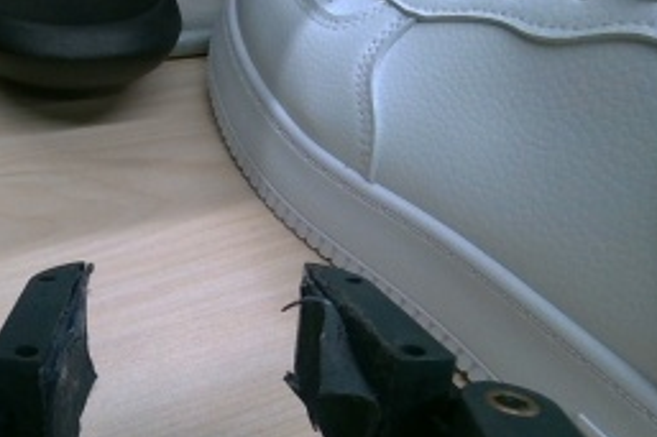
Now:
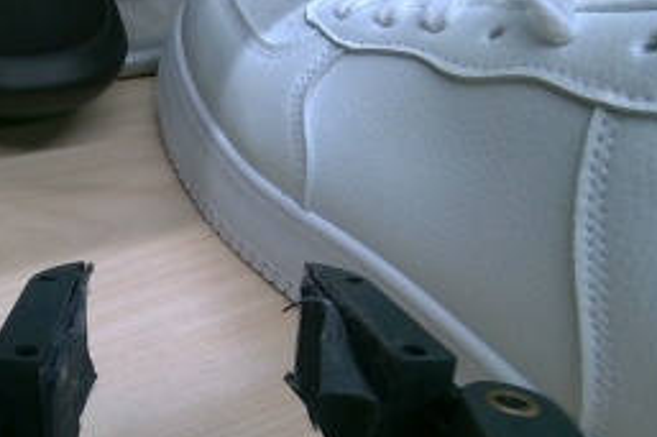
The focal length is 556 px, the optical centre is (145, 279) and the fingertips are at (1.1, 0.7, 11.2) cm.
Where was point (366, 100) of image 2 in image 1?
[440, 68]
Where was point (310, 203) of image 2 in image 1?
[375, 175]
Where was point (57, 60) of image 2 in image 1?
[114, 30]
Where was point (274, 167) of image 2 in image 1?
[337, 139]
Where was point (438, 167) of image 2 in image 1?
[519, 133]
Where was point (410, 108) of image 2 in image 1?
[488, 74]
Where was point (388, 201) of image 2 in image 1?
[461, 171]
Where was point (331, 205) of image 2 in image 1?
[398, 177]
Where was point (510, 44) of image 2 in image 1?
[604, 3]
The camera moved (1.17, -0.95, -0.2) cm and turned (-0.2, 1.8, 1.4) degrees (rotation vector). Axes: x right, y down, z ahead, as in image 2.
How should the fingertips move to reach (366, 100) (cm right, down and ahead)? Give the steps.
Same point in image 1: (440, 68)
Lens distortion: small
Without the rotation = (440, 68) rotated by (0.2, -1.8, -1.4) degrees = (413, 62)
Disparity in x = 413 − 366 = 47 px
Pixels from centre = 413 − 145 = 268 px
Depth = (focal length × move right − pixels from centre × move ahead) ÷ disparity = (556 × 1.17 − 268 × (-0.2)) ÷ 47 = (650.52 − (-53.6)) ÷ 47 = 704.12 ÷ 47 = 15.0 cm
Right of the camera = (x − centre x) × depth ÷ focal length = (366 − 145) × 15.0 ÷ 556 = 6.0 cm
Down from the camera = (y − centre y) × depth ÷ focal length = (100 − 279) × 15.0 ÷ 556 = -4.8 cm
From the fingertips = (right, down, depth) − fingertips = (6.0, -4.8, 15.0) − (1.1, 0.7, 11.2) = (4.9, -5.5, 3.8) cm
Is that point where the fingertips would close? no
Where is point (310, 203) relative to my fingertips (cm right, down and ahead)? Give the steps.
Same point in image 1: (375, 175)
Lens distortion: small
Without the rotation = (375, 175) rotated by (0.2, -1.8, -1.4) degrees = (352, 169)
Disparity in x = 352 − 310 = 42 px
Pixels from centre = 352 − 145 = 207 px
Depth = (focal length × move right − pixels from centre × move ahead) ÷ disparity = (556 × 1.17 − 207 × (-0.2)) ÷ 42 = (650.52 − (-41.4)) ÷ 42 = 691.92 ÷ 42 = 16.5 cm
Right of the camera = (x − centre x) × depth ÷ focal length = (310 − 145) × 16.5 ÷ 556 = 4.9 cm
Down from the camera = (y − centre y) × depth ÷ focal length = (203 − 279) × 16.5 ÷ 556 = -2.3 cm
From the fingertips = (right, down, depth) − fingertips = (4.9, -2.3, 16.5) − (1.1, 0.7, 11.2) = (3.8, -3.0, 5.3) cm
Is that point where the fingertips would close? no
